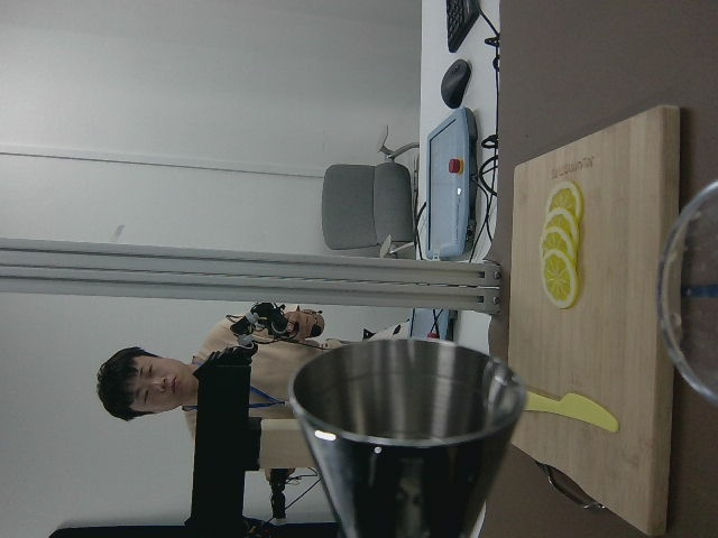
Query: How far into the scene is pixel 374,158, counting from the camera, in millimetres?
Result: 2733 mm
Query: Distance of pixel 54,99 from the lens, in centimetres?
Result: 243.2 cm
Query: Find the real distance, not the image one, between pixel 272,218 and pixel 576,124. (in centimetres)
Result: 217.4 cm
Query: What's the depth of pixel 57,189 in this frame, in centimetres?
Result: 241.2 cm
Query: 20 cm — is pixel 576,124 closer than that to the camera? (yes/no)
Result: No
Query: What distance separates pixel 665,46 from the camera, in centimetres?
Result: 42.0 cm
